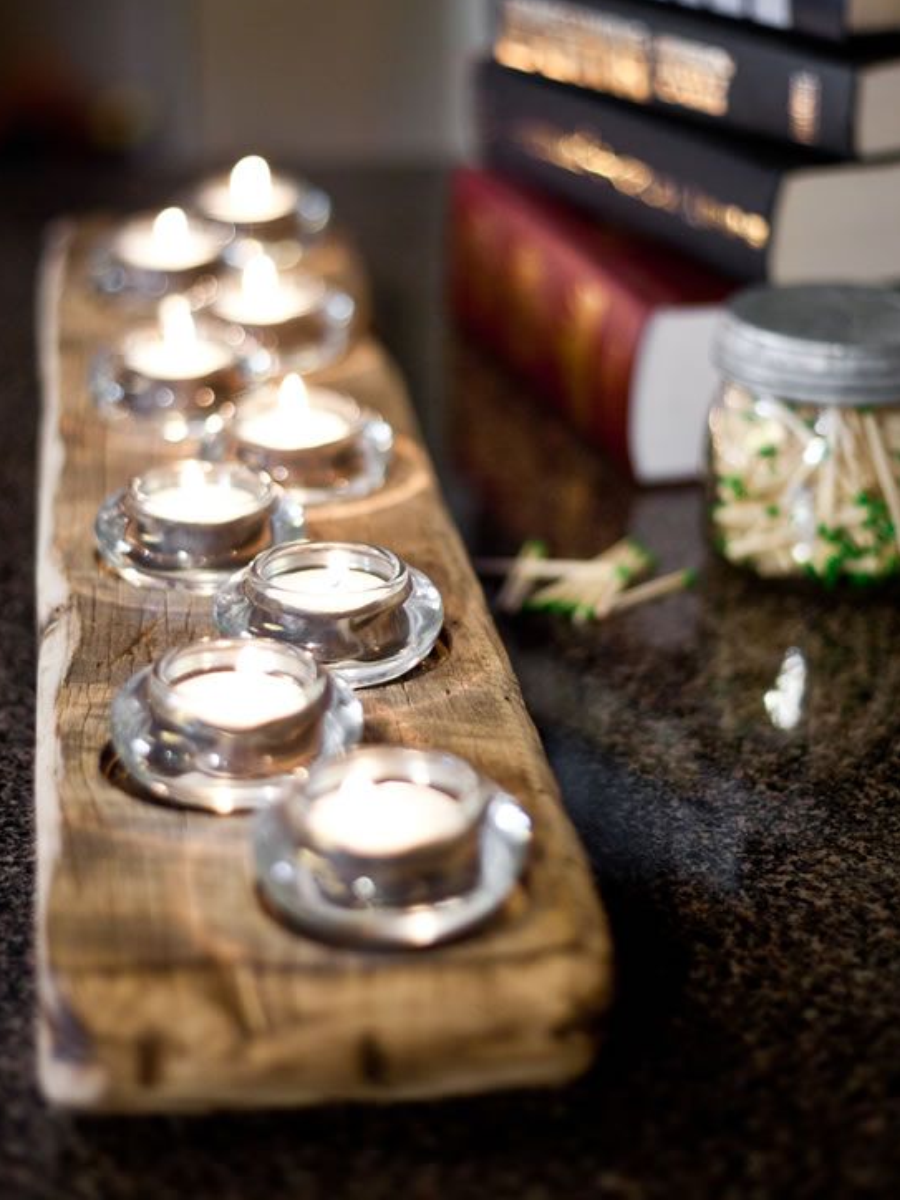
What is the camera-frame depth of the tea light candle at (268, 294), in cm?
102.3
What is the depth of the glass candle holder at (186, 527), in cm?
73.1
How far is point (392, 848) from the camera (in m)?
0.49
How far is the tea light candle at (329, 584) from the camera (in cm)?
66.1
